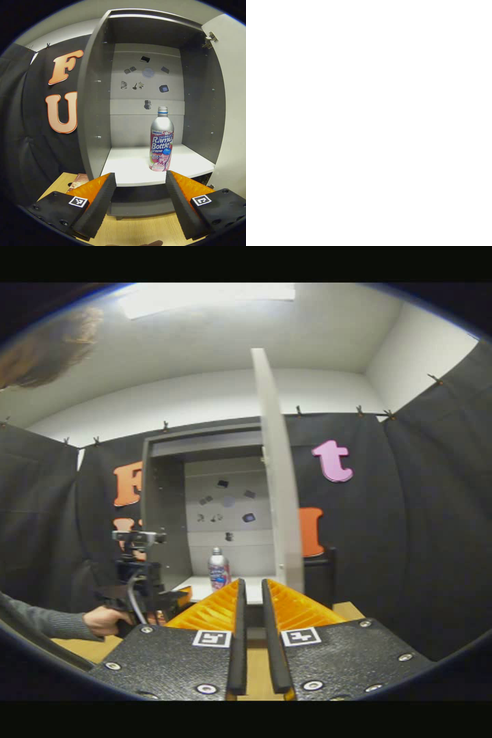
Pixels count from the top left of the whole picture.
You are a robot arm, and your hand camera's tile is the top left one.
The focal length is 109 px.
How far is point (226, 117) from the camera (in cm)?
23.3
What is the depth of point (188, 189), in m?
0.088
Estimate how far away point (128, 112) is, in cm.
48.7
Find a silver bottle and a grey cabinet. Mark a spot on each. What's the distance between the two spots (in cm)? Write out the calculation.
Silver bottle: at (162, 143), depth ≈ 25.9 cm
Grey cabinet: at (93, 112), depth ≈ 23.9 cm
Difference across the image ≈ 18.3 cm
Depth difference = 25.9 - 23.9 = 2.0 cm
Total distance = sqrt(difference across the image^2 + depth difference^2) = sqrt(18.3^2 + 2.0^2) = 18.4 cm
